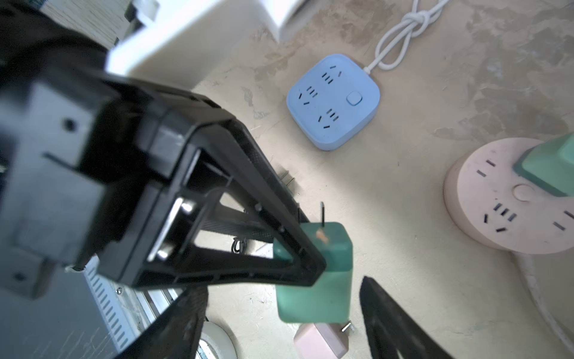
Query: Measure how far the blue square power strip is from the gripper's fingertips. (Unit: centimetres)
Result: 22.1
